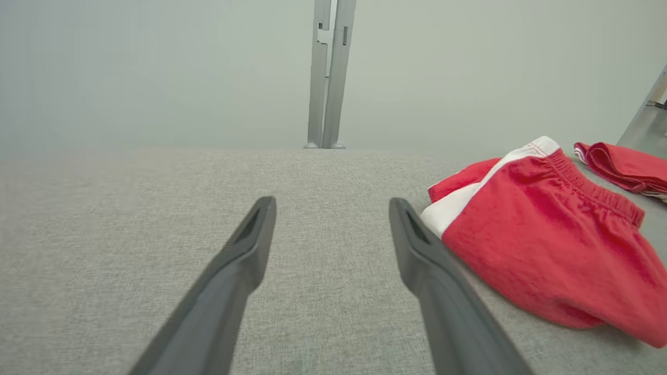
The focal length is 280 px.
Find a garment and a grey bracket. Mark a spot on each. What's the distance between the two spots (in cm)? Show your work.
Garment: pixel (537, 227), depth ≈ 20.0 cm
Grey bracket: pixel (330, 66), depth ≈ 61.9 cm
Difference in the image plane ≈ 33.0 cm
Depth difference = 61.9 − 20.0 = 41.9 cm
Distance = √(difference in the image plane² + depth difference²) = √(33.0² + 41.9²) = 53.3 cm
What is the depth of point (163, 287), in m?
0.186
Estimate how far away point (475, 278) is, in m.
0.211
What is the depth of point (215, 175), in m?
0.306
